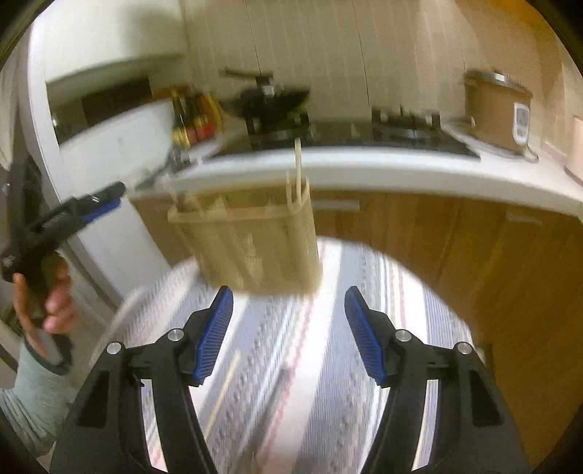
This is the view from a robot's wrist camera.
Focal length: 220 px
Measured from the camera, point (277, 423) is eighteen centimetres away.
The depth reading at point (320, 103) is eighty-three centimetres.
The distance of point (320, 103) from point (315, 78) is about twelve centimetres.
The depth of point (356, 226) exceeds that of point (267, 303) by seventeen centimetres.
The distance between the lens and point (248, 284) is thirty-two centimetres.
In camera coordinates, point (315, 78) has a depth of seventy-six centimetres.
